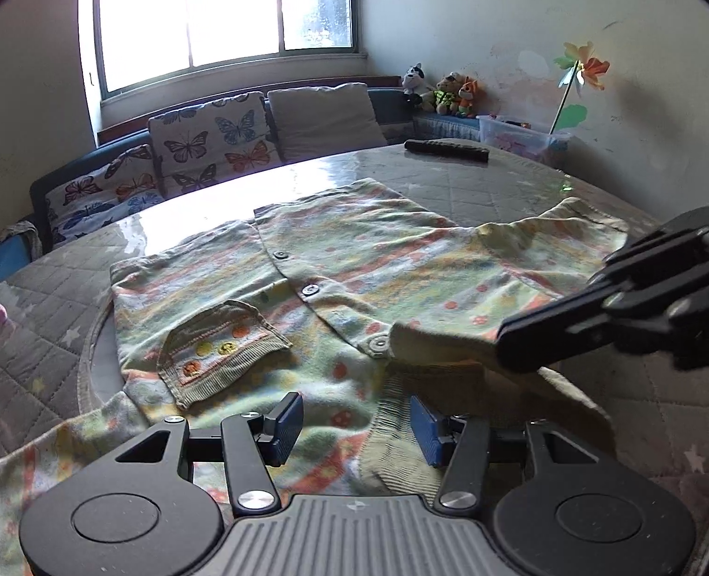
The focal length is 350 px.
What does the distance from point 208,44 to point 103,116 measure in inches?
36.94

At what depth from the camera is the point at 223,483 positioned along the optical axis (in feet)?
0.431

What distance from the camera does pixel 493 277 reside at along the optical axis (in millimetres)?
264

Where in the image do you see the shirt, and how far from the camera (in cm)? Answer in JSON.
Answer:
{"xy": [402, 273], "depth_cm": 27.7}

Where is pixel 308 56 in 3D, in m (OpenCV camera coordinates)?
(-0.372, -1.874, 2.317)

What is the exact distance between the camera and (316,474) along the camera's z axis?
13.9cm

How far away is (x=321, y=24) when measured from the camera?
2.301m

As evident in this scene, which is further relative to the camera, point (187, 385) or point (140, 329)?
point (140, 329)

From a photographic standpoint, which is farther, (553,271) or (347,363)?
(553,271)

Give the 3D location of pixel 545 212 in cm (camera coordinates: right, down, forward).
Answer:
(22.7, -9.4, 36.3)

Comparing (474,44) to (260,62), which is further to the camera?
(260,62)

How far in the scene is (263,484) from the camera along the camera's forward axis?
0.210 ft

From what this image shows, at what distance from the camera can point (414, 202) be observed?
1.245 feet

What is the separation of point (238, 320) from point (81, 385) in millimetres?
137

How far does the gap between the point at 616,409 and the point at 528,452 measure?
144 millimetres

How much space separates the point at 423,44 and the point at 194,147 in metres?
1.689

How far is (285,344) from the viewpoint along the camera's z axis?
0.705 ft

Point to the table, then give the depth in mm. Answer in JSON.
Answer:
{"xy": [486, 199], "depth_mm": 422}

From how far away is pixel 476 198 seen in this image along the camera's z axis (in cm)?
41.9
